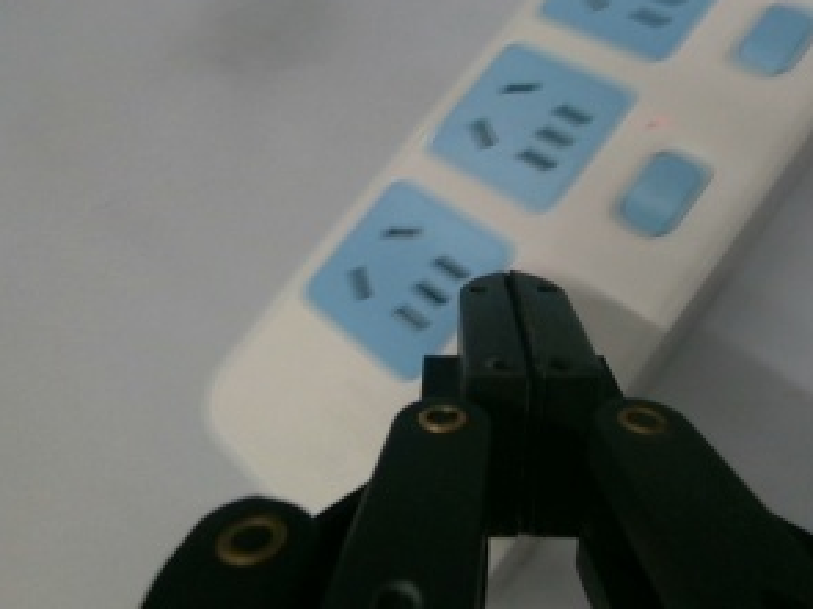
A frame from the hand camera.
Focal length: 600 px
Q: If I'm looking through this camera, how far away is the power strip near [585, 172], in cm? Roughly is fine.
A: 12 centimetres.
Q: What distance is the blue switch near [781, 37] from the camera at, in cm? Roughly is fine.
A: 12 centimetres.
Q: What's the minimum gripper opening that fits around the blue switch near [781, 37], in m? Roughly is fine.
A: 0.01 metres.
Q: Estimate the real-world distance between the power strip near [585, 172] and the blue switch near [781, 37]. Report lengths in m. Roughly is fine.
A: 0.05 metres.
